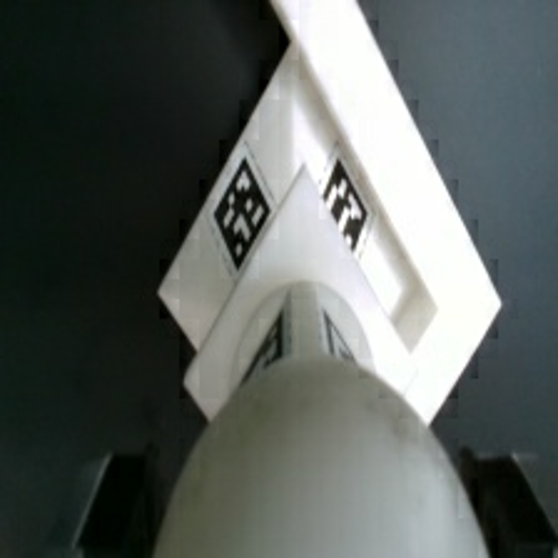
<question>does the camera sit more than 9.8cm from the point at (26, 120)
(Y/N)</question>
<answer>Y</answer>
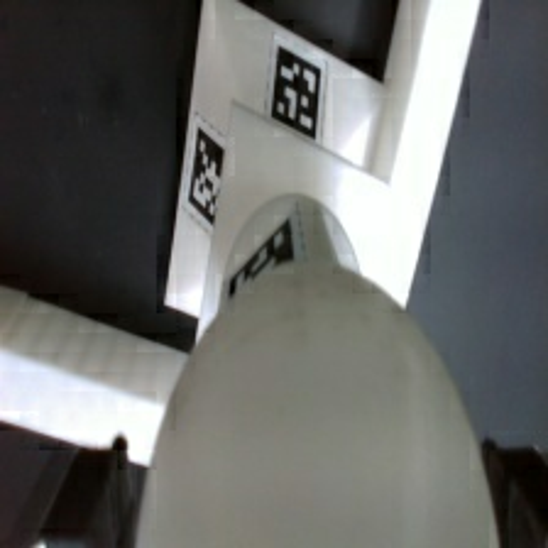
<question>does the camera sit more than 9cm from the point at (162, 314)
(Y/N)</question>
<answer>Y</answer>
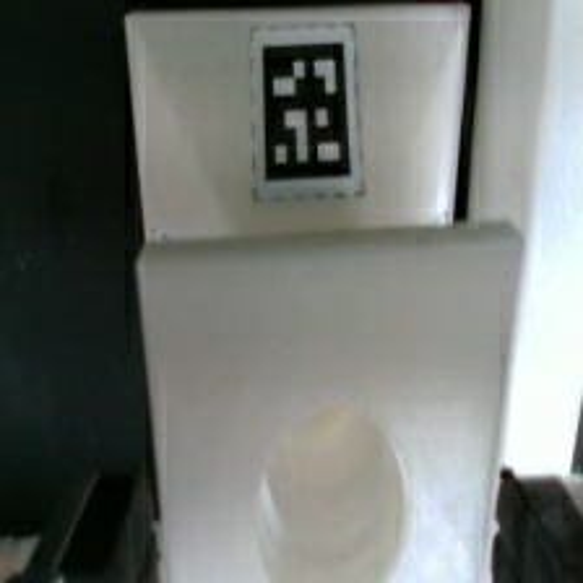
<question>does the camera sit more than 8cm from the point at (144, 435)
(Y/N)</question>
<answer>Y</answer>
